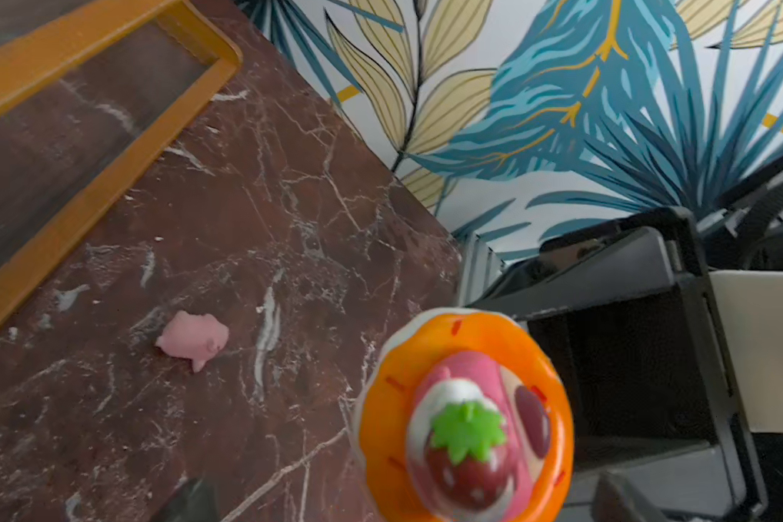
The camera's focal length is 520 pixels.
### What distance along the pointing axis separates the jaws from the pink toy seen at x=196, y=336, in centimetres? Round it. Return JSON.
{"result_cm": 23}

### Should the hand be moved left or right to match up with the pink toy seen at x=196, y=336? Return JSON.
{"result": "left"}

